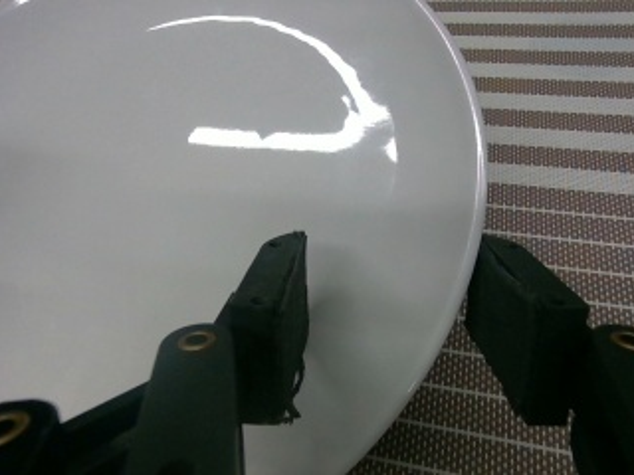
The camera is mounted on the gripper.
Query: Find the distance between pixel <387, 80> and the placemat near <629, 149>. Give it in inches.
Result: 4.9
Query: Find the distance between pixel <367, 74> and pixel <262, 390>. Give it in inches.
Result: 3.9
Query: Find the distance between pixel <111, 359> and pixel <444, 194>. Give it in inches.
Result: 3.7
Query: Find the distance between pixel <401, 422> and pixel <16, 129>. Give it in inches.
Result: 6.9
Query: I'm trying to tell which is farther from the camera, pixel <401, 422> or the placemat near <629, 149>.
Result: placemat near <629, 149>
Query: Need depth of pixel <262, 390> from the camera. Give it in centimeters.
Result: 7.3
